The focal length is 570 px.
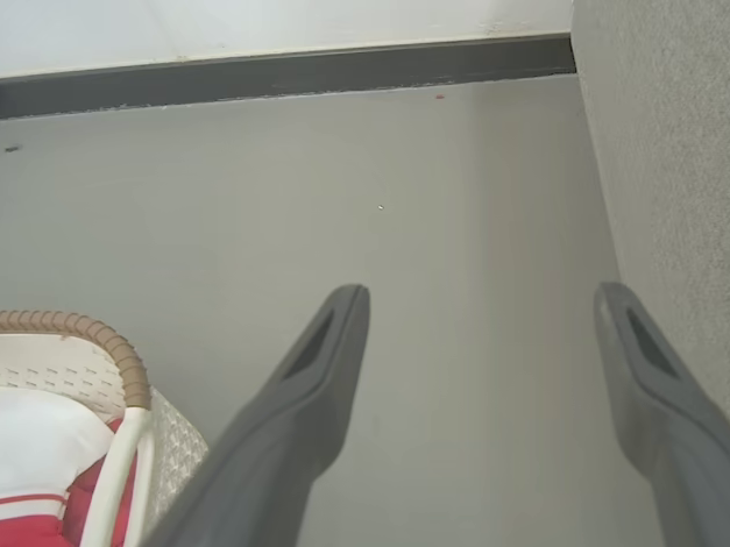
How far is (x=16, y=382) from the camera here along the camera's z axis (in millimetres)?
399

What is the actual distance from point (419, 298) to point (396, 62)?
0.26 m

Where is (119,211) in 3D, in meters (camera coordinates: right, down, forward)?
(-0.224, -0.058, 0.590)

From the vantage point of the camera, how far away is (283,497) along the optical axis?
7.5 cm

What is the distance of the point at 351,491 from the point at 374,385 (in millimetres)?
78

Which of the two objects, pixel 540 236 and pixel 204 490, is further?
pixel 540 236

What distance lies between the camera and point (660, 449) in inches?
2.73

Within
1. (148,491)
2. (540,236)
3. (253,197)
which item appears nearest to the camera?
(148,491)

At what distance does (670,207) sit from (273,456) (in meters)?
0.21

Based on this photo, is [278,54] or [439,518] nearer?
[439,518]

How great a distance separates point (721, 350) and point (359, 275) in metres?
0.34

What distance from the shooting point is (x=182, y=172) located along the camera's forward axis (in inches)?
23.68

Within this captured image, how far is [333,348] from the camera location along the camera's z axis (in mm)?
95

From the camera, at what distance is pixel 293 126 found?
603 mm

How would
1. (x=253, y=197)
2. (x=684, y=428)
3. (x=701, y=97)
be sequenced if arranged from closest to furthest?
1. (x=684, y=428)
2. (x=701, y=97)
3. (x=253, y=197)

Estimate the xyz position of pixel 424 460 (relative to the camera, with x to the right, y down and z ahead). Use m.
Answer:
(0.042, 0.133, 0.397)

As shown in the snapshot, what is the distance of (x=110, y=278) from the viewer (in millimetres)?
550

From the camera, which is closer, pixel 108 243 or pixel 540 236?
pixel 540 236

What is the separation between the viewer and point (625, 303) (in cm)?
9.3

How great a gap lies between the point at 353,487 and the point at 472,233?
0.23m

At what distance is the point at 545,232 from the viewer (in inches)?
18.37

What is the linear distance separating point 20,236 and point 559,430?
1.719 feet

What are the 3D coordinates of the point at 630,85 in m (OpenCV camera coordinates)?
(0.138, -0.101, 0.275)
